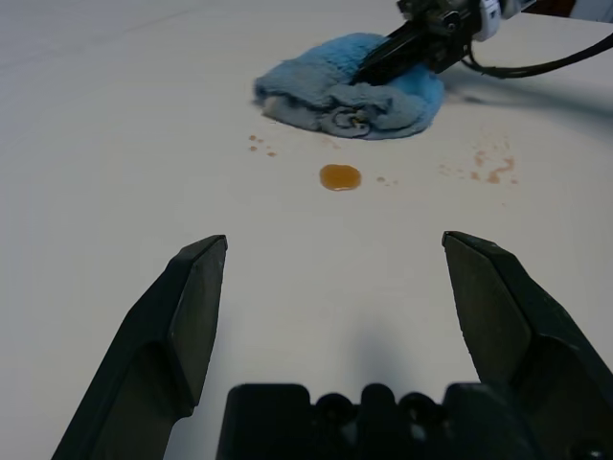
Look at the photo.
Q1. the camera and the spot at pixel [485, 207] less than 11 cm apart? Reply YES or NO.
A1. NO

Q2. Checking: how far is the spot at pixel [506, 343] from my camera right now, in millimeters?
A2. 84 mm

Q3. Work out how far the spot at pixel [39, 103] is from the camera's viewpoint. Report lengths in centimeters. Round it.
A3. 32 cm

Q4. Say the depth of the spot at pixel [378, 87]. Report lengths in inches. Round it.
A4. 13 in

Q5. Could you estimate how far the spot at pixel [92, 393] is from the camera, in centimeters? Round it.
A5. 7 cm

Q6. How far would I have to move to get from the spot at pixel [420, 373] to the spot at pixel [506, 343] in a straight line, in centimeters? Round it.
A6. 9 cm

